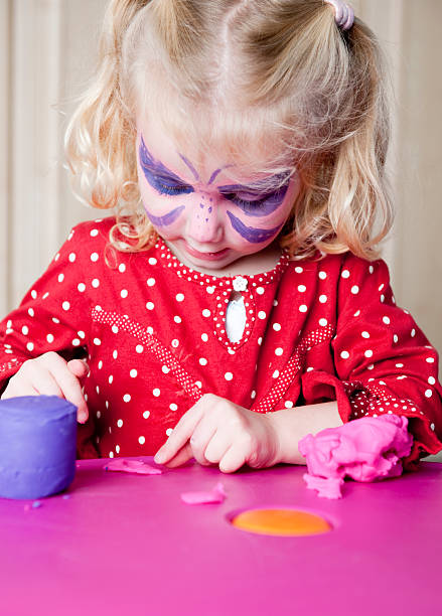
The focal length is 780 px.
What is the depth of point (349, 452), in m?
0.752
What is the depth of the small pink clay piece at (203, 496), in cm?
64.9
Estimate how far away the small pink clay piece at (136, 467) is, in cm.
74.3
